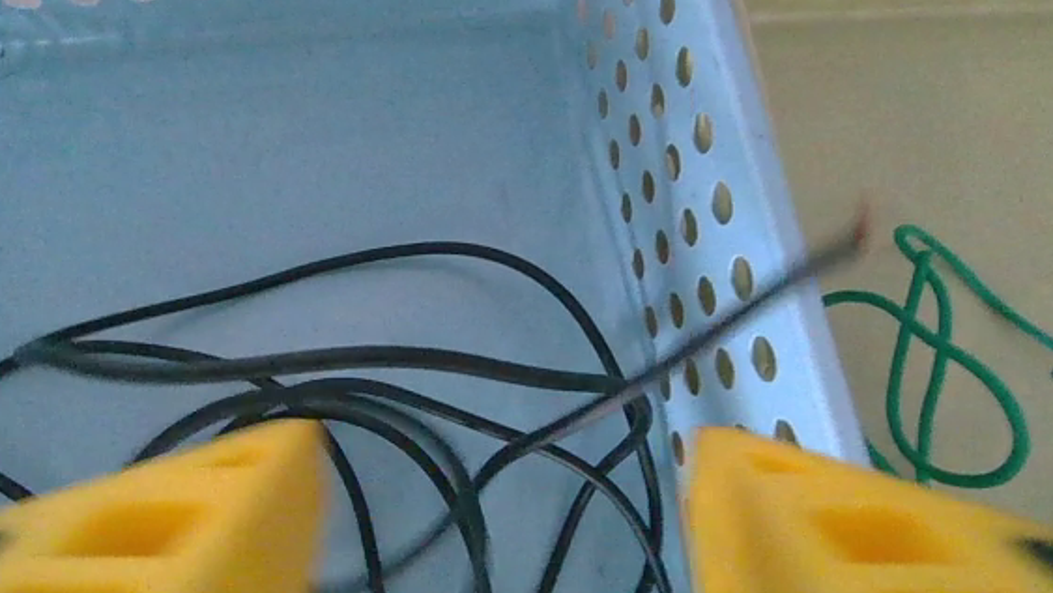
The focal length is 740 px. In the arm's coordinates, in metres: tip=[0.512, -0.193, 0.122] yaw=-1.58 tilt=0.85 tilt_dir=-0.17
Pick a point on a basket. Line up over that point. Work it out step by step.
Basket: pixel (483, 47)
Spot straight below the gripper: (435, 475)
Gap right in the image ≈ 0.010 m
Gap up in the image ≈ 0.119 m
Image right, in the arm's axes = (cos(yaw), sin(yaw)) = (cos(-1.58), sin(-1.58)) = (-0.009, -1.000)
Image up, in the arm's axes = (-sin(yaw), cos(yaw)) = (1.000, -0.009)
Move = gap right * image right + gap up * image up = 0.010 * (-0.009, -1.000) + 0.119 * (1.000, -0.009) = (0.119, -0.011) m
Goal = tip + move = (0.512, -0.193) + (0.119, -0.011) = (0.631, -0.204) m
Length of the move = sqrt(0.119^2 + (-0.011)^2) = 0.120 m
Lined up already (within 0.02 m)? 0.120 >= 0.02, so no
